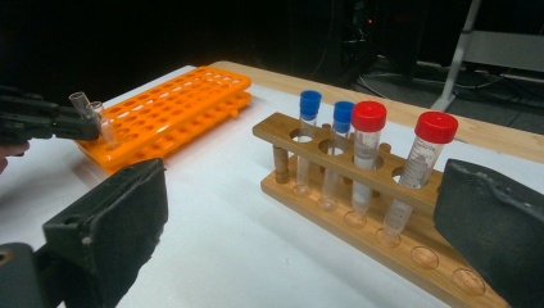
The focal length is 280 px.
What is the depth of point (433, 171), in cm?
19.0
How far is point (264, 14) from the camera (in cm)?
149.0
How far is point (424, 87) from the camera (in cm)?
175.7
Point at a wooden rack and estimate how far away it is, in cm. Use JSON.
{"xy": [420, 254], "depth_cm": 21.8}
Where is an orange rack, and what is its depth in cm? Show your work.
Position in the image: (163, 117)
Edges: (87, 154), (249, 81)
Size in the image = sqrt((249 - 87)**2 + (154 - 81)**2) = 178 px
Actual size ~ 23.9 cm
Distance = focal length * actual size / size in the image = 280 * 23.9 / 178 = 37.6 cm
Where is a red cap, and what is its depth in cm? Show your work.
Position in the image: (368, 113)
Edges: (352, 116), (385, 116)
Size in the image = 385 - 352 = 33 px
Actual size ~ 1.9 cm
Distance = focal length * actual size / size in the image = 280 * 1.9 / 33 = 16.1 cm
